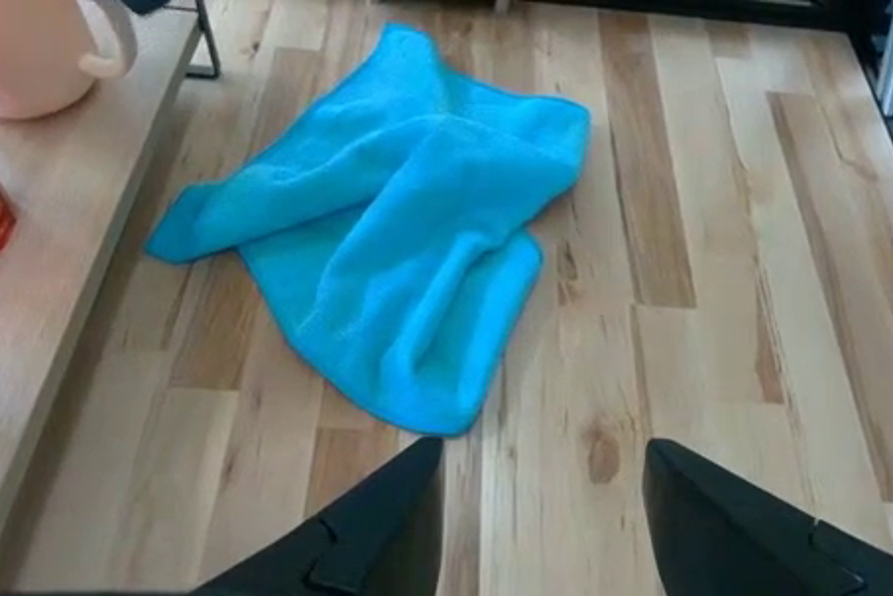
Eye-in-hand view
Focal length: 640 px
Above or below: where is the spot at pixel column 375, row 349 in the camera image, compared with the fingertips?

The spot at pixel column 375, row 349 appears above the fingertips in the camera image.

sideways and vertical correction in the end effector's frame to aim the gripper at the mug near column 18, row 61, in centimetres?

It's 26.6 cm to the left and 9.0 cm up in the gripper's frame.

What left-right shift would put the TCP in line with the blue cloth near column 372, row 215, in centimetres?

8.5 cm to the left, approximately.

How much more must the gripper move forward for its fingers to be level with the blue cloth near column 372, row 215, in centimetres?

28.4 cm along the approach axis.

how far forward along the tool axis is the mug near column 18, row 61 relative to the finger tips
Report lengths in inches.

10.7 in along the approach axis.

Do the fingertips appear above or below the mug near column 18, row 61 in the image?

The fingertips appear below the mug near column 18, row 61 in the image.

